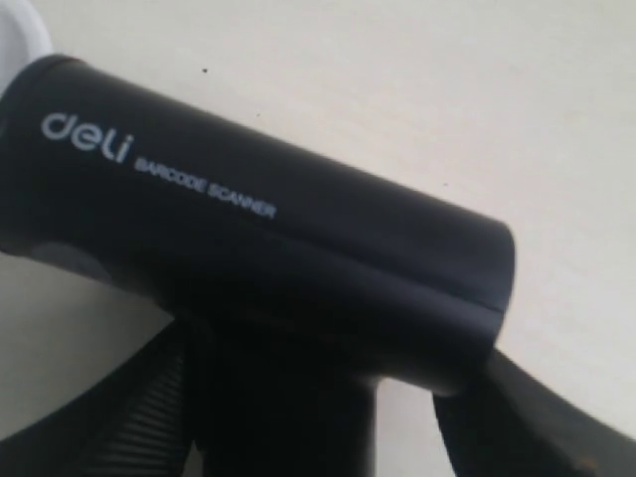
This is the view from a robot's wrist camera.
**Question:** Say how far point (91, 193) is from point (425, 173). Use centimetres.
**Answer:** 10.8

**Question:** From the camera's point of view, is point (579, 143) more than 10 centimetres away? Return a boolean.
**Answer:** true

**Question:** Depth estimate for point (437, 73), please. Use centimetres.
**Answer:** 17.1

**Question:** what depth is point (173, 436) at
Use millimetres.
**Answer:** 98

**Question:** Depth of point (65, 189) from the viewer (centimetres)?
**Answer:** 8.6

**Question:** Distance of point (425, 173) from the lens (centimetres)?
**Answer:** 16.3

